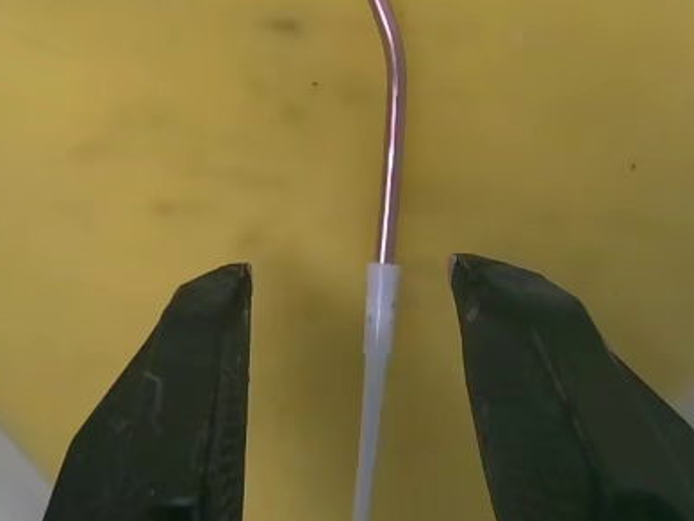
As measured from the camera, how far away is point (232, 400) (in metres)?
0.075

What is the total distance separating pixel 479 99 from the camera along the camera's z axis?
115 mm

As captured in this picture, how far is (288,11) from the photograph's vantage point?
0.117m

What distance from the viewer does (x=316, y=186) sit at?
0.387ft

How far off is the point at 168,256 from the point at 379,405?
44 millimetres

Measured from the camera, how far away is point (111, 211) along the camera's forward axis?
121mm

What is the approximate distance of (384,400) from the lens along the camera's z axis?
0.112 metres

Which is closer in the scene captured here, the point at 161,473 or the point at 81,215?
the point at 161,473

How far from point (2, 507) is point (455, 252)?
100 millimetres

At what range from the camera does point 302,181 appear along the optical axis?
0.118 metres

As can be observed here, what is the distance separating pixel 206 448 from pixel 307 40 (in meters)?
0.077

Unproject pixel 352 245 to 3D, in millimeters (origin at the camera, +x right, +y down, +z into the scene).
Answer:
(1, -2, 117)

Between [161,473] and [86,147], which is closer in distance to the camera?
[161,473]

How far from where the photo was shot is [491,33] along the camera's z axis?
11.5 cm

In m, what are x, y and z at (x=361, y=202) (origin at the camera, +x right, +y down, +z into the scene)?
(0.002, -0.010, 0.117)

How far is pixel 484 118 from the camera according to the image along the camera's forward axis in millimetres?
115

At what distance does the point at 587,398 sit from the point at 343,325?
0.179 feet

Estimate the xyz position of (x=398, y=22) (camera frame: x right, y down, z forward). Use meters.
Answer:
(0.009, -0.040, 0.115)

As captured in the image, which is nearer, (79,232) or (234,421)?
(234,421)

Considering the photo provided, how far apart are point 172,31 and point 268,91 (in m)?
0.021

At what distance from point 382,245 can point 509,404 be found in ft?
0.142
